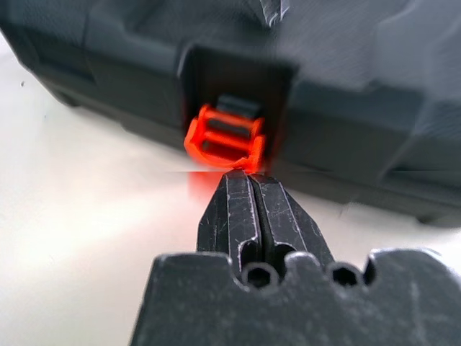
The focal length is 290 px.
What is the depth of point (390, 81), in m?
0.09
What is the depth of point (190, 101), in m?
0.11
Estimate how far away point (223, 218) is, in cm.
6.8
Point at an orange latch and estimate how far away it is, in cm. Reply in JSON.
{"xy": [225, 138], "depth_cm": 11.4}
